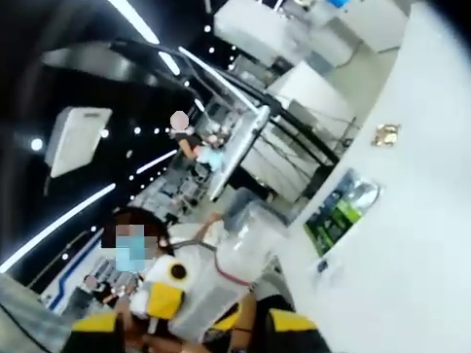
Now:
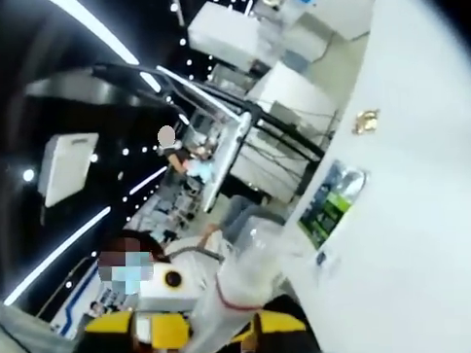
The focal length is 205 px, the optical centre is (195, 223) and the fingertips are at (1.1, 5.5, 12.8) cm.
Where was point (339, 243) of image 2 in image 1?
[344, 252]
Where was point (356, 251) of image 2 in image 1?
[361, 260]
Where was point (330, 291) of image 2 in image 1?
[330, 298]
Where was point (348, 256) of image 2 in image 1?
[352, 265]
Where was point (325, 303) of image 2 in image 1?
[324, 310]
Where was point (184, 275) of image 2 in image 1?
[189, 270]
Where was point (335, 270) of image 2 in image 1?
[336, 279]
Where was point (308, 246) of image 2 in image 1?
[312, 251]
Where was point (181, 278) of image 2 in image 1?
[186, 272]
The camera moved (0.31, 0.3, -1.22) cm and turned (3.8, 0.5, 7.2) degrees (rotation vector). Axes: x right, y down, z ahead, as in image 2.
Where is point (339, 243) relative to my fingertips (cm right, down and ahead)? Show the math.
Match in image 1: (344, 252)
Lens distortion: too large to triangulate
Depth by eye ≈ 24.9 cm
Right of the camera ≈ 21.5 cm
Down from the camera ≈ 3.0 cm
From the fingertips = (right, down, depth) - fingertips = (21.5, 3.0, 24.9) - (1.1, 5.5, 12.8) = (20.4, -2.5, 12.1) cm
Would the fingertips close on that exact spot? no
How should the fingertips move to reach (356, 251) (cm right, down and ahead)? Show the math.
Match in image 1: (361, 260)
Lens distortion: too large to triangulate
Depth by eye ≈ 21.0 cm
Right of the camera ≈ 21.8 cm
Down from the camera ≈ 3.7 cm
From the fingertips = (right, down, depth) - fingertips = (21.8, 3.7, 21.0) - (1.1, 5.5, 12.8) = (20.7, -1.8, 8.2) cm
Would the fingertips close on that exact spot? no
